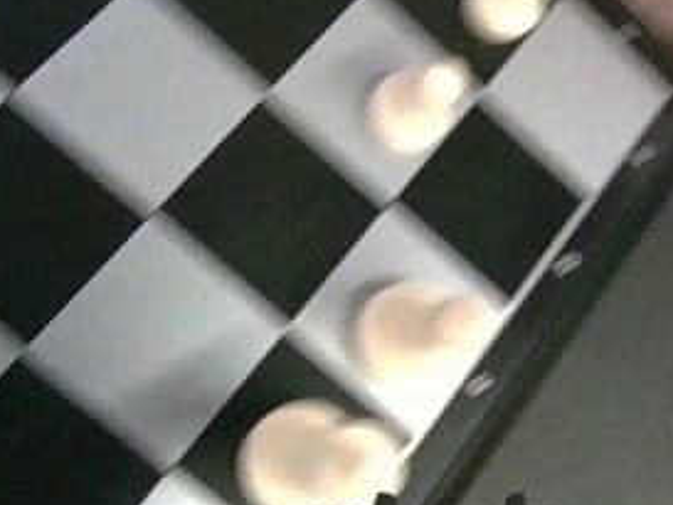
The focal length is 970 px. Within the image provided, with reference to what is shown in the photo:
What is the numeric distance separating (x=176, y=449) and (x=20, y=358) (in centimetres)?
3.0

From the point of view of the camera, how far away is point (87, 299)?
0.171m

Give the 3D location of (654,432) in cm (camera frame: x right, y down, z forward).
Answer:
(7.2, 4.1, 21.1)

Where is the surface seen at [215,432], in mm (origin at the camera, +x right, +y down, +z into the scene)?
(-21, 31, 172)

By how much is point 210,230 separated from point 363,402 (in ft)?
0.138

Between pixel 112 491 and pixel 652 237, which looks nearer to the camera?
pixel 112 491

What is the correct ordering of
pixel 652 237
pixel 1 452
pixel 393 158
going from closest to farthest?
pixel 1 452 → pixel 393 158 → pixel 652 237

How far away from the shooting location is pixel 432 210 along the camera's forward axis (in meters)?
0.189

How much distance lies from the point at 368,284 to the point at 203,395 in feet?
0.120

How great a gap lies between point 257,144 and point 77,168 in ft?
0.105

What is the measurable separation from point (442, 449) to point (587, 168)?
0.067m

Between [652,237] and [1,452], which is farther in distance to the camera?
[652,237]

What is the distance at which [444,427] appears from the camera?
0.600 feet

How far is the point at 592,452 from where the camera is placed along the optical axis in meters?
0.207

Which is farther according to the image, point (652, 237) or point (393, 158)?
point (652, 237)

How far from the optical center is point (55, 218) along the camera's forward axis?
0.562ft

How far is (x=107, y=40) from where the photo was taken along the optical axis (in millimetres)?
179

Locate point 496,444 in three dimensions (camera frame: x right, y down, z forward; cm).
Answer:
(3.1, 3.7, 18.6)

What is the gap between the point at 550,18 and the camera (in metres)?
0.204

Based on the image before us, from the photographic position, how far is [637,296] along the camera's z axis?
216 mm

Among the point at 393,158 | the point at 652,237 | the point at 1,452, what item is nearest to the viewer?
the point at 1,452

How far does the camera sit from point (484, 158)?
0.194 metres

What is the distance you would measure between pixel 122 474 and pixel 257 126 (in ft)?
0.217
